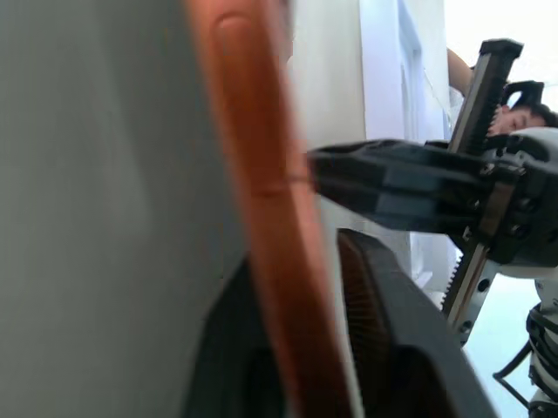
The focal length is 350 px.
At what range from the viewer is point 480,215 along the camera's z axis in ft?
0.427

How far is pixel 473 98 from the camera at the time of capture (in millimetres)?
142

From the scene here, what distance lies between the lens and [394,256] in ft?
0.249

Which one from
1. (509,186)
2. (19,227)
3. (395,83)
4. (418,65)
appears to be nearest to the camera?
(19,227)

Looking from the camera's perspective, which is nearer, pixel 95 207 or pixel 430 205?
pixel 95 207

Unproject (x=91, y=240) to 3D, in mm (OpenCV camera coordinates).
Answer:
(-38, 6, 69)

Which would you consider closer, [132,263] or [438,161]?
[132,263]

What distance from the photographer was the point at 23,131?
6.0 centimetres

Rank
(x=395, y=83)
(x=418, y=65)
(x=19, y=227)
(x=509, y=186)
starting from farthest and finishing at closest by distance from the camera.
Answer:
1. (x=418, y=65)
2. (x=395, y=83)
3. (x=509, y=186)
4. (x=19, y=227)

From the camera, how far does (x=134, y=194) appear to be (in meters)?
0.075

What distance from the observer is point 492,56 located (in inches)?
5.38

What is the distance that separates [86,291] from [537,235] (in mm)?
141

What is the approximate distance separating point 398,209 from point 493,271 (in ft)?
0.157

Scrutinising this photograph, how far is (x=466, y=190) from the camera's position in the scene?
128 mm

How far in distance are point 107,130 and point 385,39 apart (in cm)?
20.6

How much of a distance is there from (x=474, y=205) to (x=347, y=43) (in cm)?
12.1

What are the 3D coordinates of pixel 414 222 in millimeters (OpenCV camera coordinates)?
(51, 5, 131)

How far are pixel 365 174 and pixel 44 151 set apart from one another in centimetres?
9.2

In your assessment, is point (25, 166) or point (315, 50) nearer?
point (25, 166)

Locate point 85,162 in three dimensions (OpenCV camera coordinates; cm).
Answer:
(-3.9, -0.9, 6.8)

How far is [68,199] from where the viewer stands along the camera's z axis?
0.066m

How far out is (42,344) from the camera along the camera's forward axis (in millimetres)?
64
